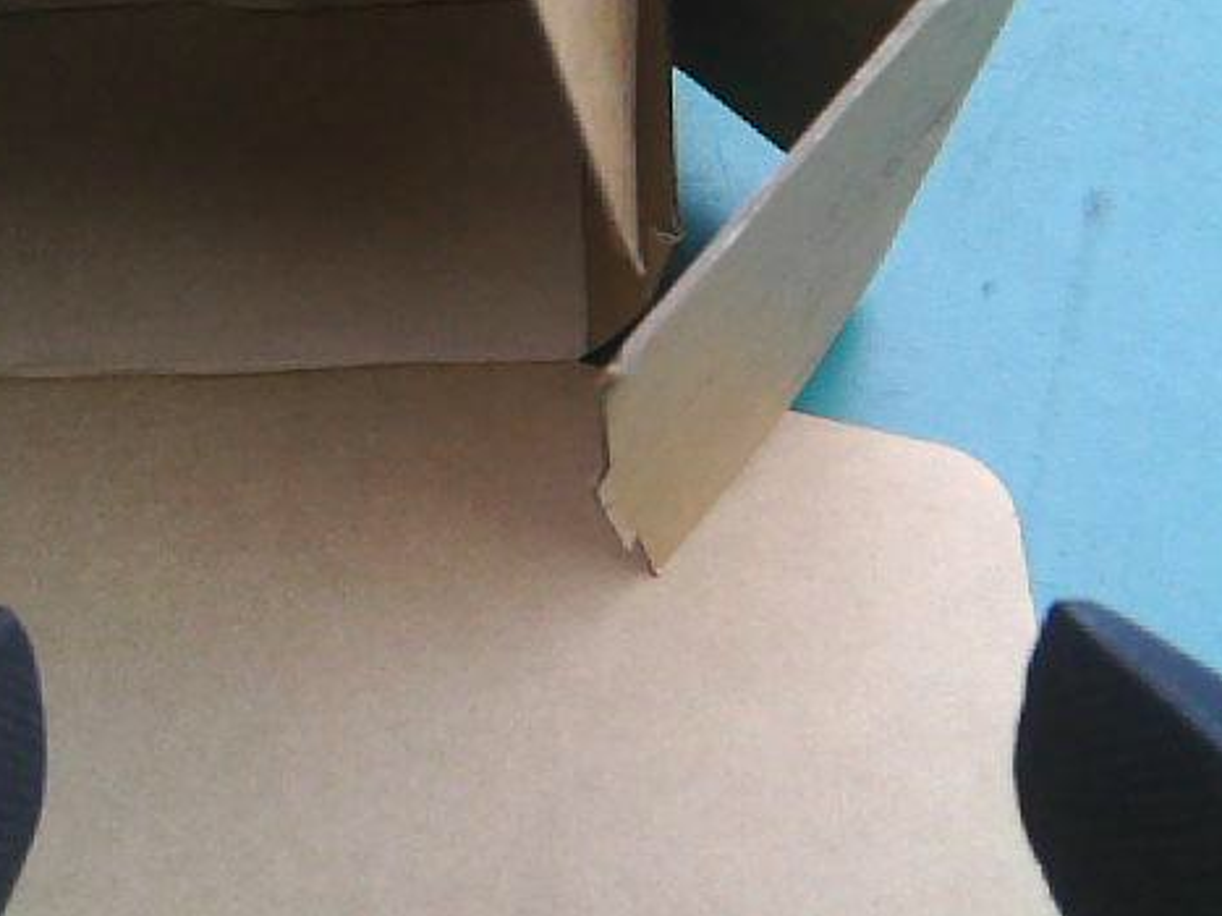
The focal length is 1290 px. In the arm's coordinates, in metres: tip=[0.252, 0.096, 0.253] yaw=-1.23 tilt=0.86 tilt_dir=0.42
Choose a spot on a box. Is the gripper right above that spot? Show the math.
Box: at (176, 200)
Spot straight below the gripper: (576, 896)
Error right in the picture ≈ -0.104 m
Error up in the picture ≈ 0.167 m
Picture right, in the arm's axes = (cos(yaw), sin(yaw)) = (cos(-1.23), sin(-1.23)) = (0.334, -0.942)
Picture up, in the arm's axes = (-sin(yaw), cos(yaw)) = (0.942, 0.334)
Move = error right · picture right + error up · picture up = -0.104 · (0.334, -0.942) + 0.167 · (0.942, 0.334) = (0.123, 0.154) m
Target = tip + move = (0.252, 0.096) + (0.123, 0.154) = (0.375, 0.250) m
Length of the move = √(0.123² + 0.154²) = 0.197 m
Lined up (within 0.02 m)? 0.197 ≥ 0.02, so no
